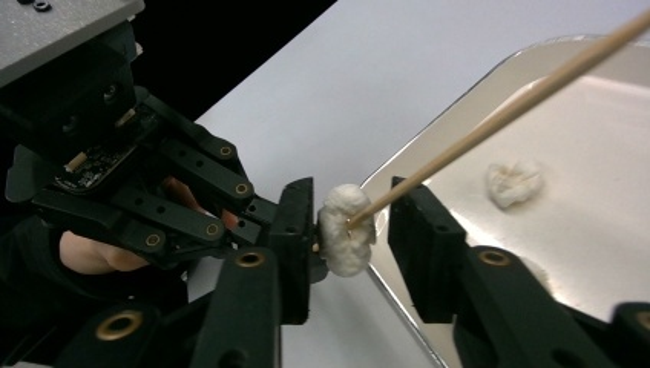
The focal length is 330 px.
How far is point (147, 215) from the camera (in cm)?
13.2
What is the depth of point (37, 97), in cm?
10.6
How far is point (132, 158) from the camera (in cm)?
14.1
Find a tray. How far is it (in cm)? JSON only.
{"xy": [577, 229], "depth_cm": 12.6}
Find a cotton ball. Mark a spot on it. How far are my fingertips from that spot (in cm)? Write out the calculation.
Where the fingertips would meet: at (350, 203), depth ~ 11.2 cm
Cotton ball: at (344, 244), depth ~ 8.5 cm
Forward = object depth - fingertip depth = 8.5 - 11.2 = -2.7 cm
Right of the fingertips ~ -0.4 cm
Down from the fingertips ~ 0.9 cm
Total distance = sqrt(forward**2 + right**2 + down**2) = sqrt((-2.7)**2 + (-0.4)**2 + 0.9**2) = 2.9 cm
